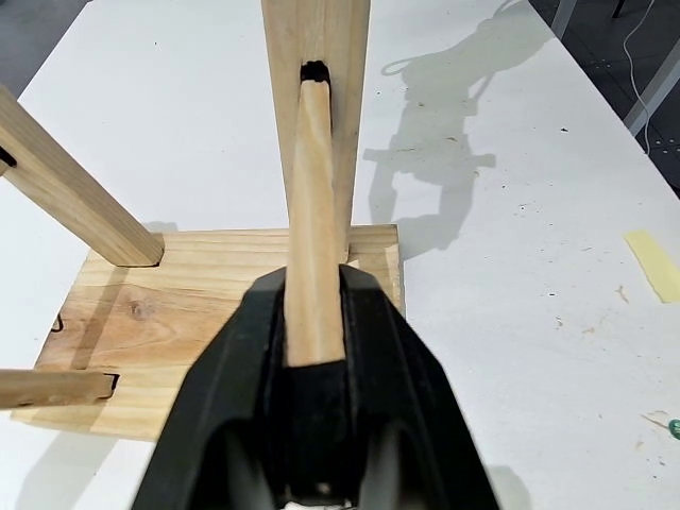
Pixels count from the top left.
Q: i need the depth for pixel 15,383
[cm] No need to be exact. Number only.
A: 14
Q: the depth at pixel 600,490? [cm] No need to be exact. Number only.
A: 15
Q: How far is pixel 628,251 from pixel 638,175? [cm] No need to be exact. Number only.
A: 7
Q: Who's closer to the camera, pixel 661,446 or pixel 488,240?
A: pixel 661,446
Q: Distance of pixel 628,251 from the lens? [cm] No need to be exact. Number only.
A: 21
